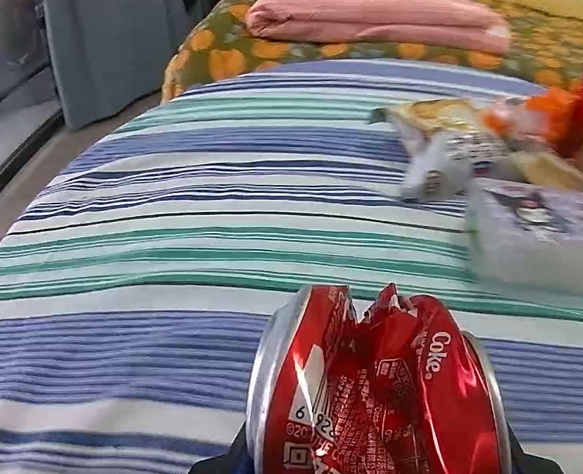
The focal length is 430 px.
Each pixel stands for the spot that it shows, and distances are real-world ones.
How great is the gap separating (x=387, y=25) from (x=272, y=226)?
401 mm

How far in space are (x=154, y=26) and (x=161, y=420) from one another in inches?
73.19

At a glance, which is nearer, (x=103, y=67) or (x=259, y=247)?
(x=259, y=247)

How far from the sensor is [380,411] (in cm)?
8.5

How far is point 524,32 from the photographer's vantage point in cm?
64.7

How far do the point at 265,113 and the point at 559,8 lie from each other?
1.104 meters

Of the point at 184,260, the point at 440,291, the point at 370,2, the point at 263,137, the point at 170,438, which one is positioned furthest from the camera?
the point at 370,2

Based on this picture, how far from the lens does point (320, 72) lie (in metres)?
0.457

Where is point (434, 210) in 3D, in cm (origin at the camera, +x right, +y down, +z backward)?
(8.5, -1.8, -25.1)

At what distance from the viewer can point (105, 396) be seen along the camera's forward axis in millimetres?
169

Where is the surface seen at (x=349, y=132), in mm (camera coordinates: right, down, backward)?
(43, -83, -335)

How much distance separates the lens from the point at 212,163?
309mm

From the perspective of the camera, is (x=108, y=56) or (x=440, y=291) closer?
(x=440, y=291)

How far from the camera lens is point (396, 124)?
29.0cm

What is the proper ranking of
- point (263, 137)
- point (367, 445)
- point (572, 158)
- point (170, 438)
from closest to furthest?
point (367, 445), point (170, 438), point (572, 158), point (263, 137)

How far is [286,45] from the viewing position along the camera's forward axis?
531 mm

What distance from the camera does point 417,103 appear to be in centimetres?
28.6

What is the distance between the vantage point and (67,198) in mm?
297

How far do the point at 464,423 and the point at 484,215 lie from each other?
0.484ft

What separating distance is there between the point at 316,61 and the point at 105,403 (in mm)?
445

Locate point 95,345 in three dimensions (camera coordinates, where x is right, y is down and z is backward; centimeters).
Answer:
(-9.8, 4.7, -19.2)

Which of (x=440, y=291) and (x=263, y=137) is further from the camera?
(x=263, y=137)

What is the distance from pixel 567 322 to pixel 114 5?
5.879ft
